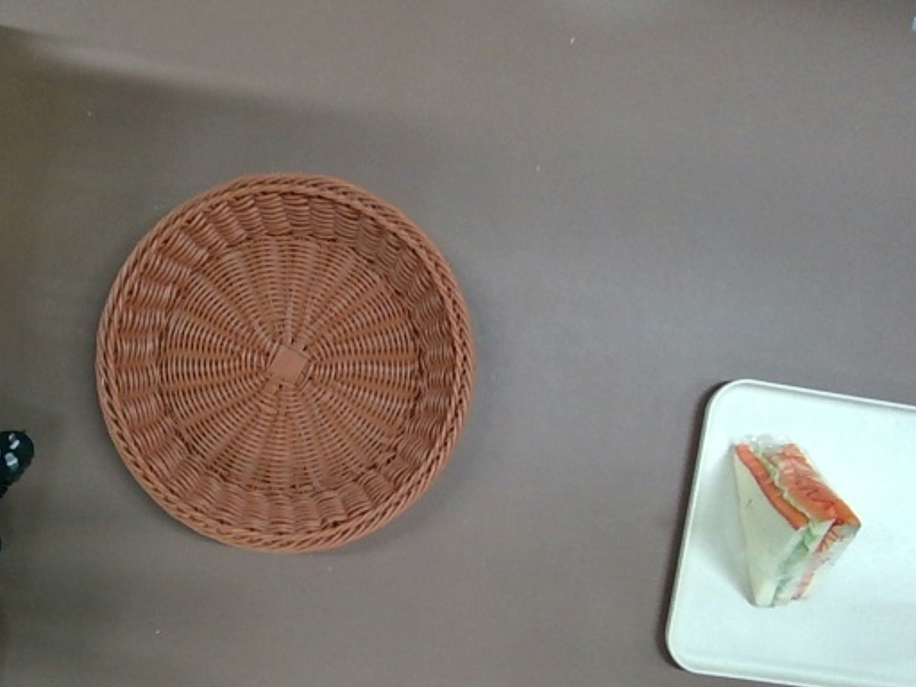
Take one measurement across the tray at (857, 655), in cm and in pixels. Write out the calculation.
Real size ≈ 26.3 cm
Edges: (793, 685), (832, 394)
Size in pixels = √((832 − 793)² + (685 − 394)²) = 294 px
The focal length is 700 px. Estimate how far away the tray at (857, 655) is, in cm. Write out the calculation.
Distance = focal length × real size / size in pixels = 700 × 26.3 / 294 = 62.6 cm
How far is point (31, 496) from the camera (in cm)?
58.0
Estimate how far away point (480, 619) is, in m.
0.606
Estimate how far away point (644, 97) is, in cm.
58.9
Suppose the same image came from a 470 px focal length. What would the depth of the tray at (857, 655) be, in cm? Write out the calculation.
Distance = focal length × real size / size in pixels = 470 × 26.3 / 294 = 42.0 cm
